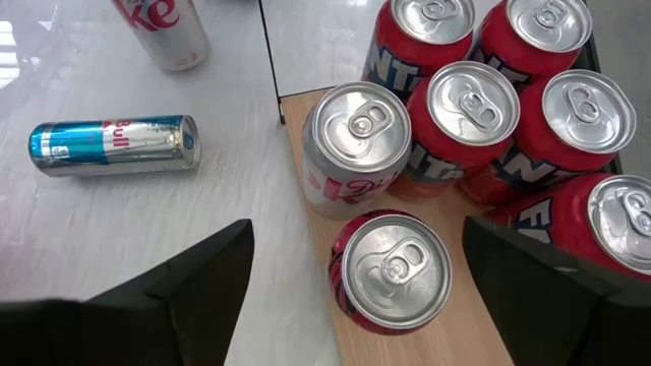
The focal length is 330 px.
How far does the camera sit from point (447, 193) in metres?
0.30

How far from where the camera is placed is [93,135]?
294mm

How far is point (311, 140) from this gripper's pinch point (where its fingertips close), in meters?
0.09

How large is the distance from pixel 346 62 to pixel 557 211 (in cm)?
27.8

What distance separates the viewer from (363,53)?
393mm

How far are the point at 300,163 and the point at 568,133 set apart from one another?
0.646 feet

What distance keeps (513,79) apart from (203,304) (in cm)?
23.3

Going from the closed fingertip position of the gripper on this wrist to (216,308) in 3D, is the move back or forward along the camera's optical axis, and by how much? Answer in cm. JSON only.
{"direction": "back", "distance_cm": 3.3}

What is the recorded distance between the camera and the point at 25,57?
14.60 inches

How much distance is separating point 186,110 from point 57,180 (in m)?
0.15

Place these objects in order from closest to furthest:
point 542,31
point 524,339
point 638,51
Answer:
point 524,339, point 542,31, point 638,51

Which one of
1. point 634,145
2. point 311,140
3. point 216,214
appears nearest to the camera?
point 311,140

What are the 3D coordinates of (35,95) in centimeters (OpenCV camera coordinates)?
(-31.7, -9.7, 35.8)

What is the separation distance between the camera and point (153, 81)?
369mm

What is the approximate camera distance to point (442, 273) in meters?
0.16

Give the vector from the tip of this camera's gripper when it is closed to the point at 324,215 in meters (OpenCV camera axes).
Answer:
(-0.009, 0.009, 0.171)

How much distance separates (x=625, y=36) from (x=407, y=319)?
0.50 meters

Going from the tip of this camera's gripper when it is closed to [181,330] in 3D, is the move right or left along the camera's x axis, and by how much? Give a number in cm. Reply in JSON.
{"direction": "left", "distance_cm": 3.7}

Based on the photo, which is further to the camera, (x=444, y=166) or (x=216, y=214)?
(x=216, y=214)

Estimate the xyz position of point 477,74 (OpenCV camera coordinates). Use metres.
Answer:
(0.091, -0.064, 0.193)

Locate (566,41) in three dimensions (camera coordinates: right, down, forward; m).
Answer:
(0.151, -0.088, 0.202)

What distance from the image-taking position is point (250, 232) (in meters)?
0.10

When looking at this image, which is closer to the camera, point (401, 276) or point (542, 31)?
point (401, 276)

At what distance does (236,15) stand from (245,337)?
36.1 centimetres

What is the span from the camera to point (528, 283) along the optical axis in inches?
3.06

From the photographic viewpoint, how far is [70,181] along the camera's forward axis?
1.091 ft

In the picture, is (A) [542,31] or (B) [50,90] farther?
(B) [50,90]
